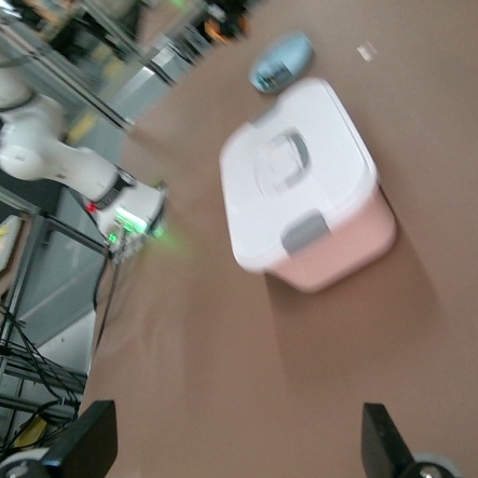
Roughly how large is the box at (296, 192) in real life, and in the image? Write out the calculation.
Physical span: about 23.4 cm
Edge pixels: (229, 230), (369, 152)
Apparent span = sqrt((369 - 229)^2 + (230 - 152)^2) = 160 px
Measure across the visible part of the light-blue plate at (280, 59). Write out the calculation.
Physical span: about 18.2 cm
Edge pixels: (256, 89), (309, 39)
Apparent span = sqrt((309 - 256)^2 + (89 - 39)^2) = 73 px
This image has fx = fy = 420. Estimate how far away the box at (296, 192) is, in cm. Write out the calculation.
Distance from the camera = focal length * physical span / apparent span = 420 * 23.4 / 160 = 61.4 cm
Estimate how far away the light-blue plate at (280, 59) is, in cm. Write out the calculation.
Distance from the camera = focal length * physical span / apparent span = 420 * 18.2 / 73 = 104.7 cm
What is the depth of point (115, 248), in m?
1.19
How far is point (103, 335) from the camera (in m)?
1.02
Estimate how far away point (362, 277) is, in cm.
64.5
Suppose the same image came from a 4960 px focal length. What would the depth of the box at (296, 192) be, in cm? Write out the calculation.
Distance from the camera = focal length * physical span / apparent span = 4960 * 23.4 / 160 = 725.4 cm
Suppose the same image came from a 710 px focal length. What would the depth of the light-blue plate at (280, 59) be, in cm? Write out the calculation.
Distance from the camera = focal length * physical span / apparent span = 710 * 18.2 / 73 = 177.0 cm
